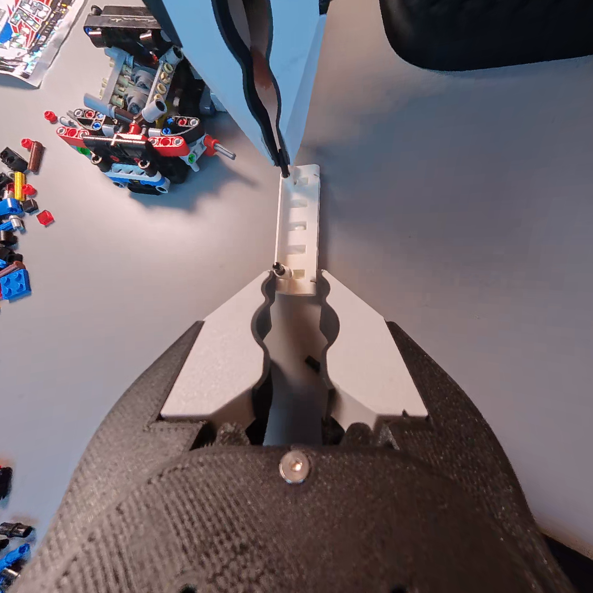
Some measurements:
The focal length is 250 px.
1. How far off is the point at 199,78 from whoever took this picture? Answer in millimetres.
183 millimetres
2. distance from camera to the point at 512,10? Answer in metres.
0.164 metres
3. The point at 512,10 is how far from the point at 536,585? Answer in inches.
11.2 inches
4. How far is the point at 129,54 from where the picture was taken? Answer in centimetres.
16.2 centimetres
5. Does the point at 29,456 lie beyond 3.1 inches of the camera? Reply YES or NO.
YES
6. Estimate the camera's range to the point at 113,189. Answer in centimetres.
18.2 centimetres
